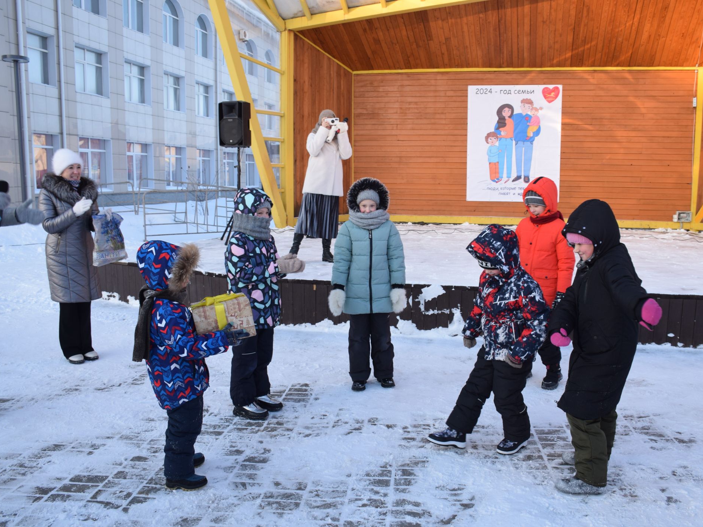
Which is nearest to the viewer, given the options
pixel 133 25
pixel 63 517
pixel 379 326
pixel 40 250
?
pixel 63 517

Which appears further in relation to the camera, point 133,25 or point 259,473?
point 133,25

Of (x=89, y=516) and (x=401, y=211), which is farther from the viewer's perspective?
(x=401, y=211)

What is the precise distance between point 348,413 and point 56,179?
2630mm

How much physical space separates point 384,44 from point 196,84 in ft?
49.2

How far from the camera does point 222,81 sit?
26.1 m

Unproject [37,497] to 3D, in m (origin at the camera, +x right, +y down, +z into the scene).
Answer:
(-1.28, 0.96, 2.51)

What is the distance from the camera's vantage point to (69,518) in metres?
2.35

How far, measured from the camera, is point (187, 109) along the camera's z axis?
23522mm

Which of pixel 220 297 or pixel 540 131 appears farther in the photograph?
pixel 540 131

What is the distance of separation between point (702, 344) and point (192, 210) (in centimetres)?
1410

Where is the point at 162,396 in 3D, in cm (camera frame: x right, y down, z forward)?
(-78, 55, 254)

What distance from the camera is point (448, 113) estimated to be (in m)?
11.9

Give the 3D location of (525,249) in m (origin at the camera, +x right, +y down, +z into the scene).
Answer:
(1.09, -0.09, 3.84)

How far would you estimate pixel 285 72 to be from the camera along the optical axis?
32.8 feet

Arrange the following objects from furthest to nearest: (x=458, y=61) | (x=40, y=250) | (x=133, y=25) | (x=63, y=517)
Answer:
(x=133, y=25) > (x=458, y=61) > (x=40, y=250) > (x=63, y=517)

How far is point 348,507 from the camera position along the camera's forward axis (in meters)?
2.44

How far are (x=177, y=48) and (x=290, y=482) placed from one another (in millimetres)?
22725

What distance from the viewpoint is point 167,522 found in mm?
2327

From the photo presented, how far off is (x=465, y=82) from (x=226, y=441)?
10.1 metres

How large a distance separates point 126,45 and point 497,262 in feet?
65.5

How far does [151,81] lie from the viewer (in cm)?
2099

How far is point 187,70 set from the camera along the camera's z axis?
76.3ft
